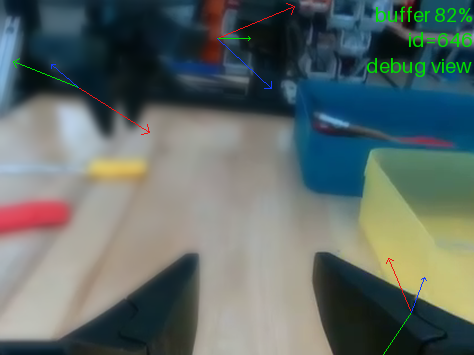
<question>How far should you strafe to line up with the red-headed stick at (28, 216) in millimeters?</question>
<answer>174 millimeters left, more or less.</answer>
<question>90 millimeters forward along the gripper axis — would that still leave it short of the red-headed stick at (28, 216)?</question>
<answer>Yes.</answer>
